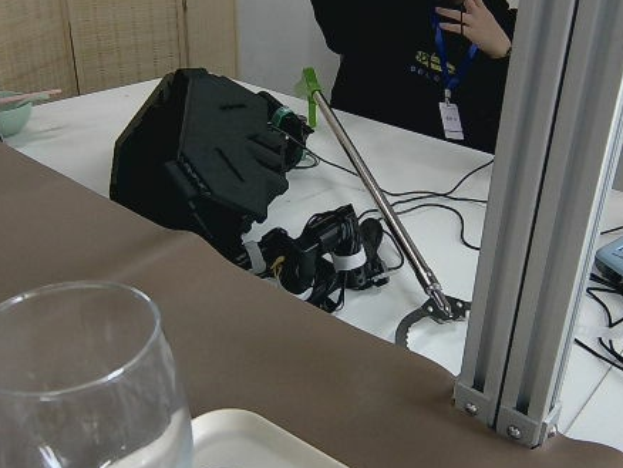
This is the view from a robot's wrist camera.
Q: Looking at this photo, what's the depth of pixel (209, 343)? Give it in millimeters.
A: about 534 mm
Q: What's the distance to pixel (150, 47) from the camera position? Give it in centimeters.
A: about 220.7 cm
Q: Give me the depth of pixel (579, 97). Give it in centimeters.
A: about 33.6 cm
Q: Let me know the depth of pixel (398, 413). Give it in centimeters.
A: about 46.4 cm
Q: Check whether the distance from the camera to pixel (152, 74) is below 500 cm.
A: yep
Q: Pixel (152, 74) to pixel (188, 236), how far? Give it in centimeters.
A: about 172.9 cm
